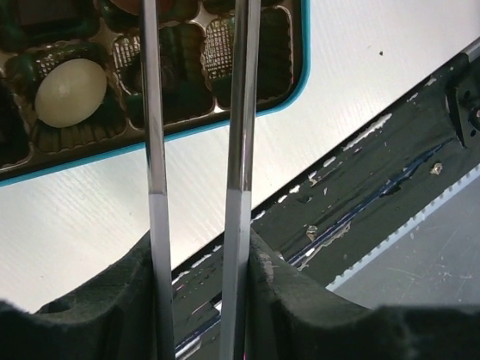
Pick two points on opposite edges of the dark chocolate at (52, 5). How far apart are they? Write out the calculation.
Physical size: about 2.3 cm
Edges: (17, 13), (72, 1)
Size in pixels = sqrt((72 - 17)^2 + (13 - 1)^2) = 56 px
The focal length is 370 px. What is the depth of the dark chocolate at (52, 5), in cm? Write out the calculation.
Depth = focal length * physical size / size in pixels = 370 * 2.3 / 56 = 15.2 cm
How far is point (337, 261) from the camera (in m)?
0.334
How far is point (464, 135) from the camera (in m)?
0.316
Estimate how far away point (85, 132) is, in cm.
17.0
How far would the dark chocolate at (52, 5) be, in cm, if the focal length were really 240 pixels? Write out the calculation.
Depth = focal length * physical size / size in pixels = 240 * 2.3 / 56 = 9.9 cm
